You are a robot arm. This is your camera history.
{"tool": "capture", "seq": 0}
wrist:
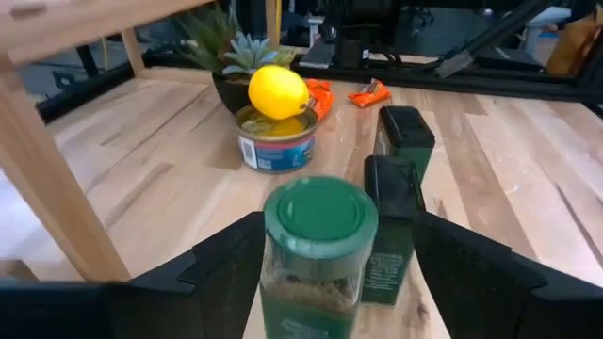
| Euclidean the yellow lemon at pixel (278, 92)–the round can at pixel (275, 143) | 0.050 m |
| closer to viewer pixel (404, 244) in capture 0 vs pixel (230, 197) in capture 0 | pixel (404, 244) in capture 0 |
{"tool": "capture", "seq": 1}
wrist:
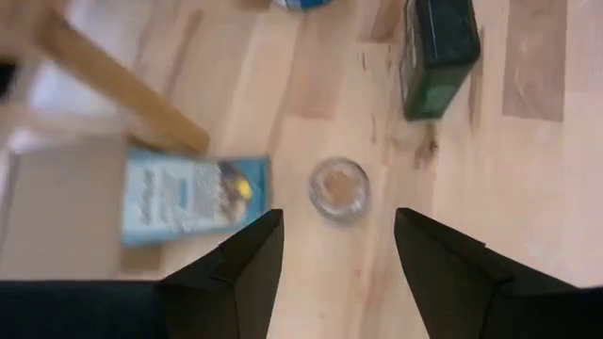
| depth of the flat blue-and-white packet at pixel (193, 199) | 0.220 m |
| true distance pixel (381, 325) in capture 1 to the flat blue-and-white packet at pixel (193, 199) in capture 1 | 0.162 m |
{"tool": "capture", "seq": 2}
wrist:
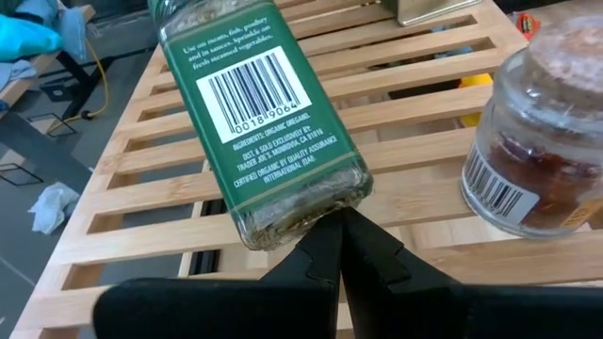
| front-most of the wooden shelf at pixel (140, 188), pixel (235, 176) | pixel (235, 176) |
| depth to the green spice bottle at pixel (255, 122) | 0.102 m |
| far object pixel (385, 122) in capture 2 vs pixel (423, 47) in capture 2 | pixel (423, 47) in capture 2 |
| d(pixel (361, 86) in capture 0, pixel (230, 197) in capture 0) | 0.320 m |
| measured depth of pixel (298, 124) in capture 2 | 0.101 m |
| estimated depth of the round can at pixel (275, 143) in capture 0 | 0.291 m |
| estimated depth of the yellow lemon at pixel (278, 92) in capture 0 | 0.294 m |
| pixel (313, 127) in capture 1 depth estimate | 0.268 m |
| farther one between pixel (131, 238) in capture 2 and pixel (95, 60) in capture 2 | pixel (95, 60) in capture 2 |
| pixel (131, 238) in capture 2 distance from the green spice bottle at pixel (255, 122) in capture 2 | 0.085 m |
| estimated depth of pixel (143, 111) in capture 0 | 0.434 m |
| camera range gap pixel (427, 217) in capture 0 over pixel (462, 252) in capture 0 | 0.021 m |
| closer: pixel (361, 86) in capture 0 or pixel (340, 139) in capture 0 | pixel (340, 139) in capture 0 |
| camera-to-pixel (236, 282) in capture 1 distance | 0.061 m |
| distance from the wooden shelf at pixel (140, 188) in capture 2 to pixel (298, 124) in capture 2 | 0.101 m |
